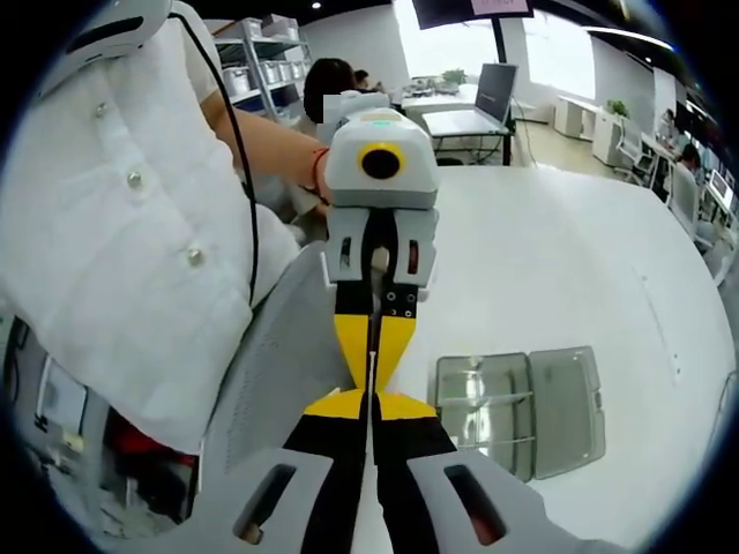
Q1. Which is nearer to us in this shot, the point at x=523, y=414 or the point at x=209, y=377? Tell me briefly.
A1. Should be the point at x=209, y=377.

Q2. I'm checking: the point at x=185, y=169 further than 0.11 m from the camera?
A2. yes

Q3. How far away does the point at x=373, y=492 sit from the point where this was shot? Answer in a sentence.
A3. It's about 0.211 m away.

Q4. ok so the point at x=425, y=275 and the point at x=561, y=156, which one is further away from the camera in this shot
Answer in a sentence.
A4. The point at x=561, y=156 is farther.

Q5. For this image, determine the depth of the point at x=513, y=347. Tell me briefly.
A5. 0.294 m from the camera.

Q6. How far from the point at x=185, y=169 is the point at x=425, y=275? Tell me briefly.
A6. Estimated: 0.208 m.

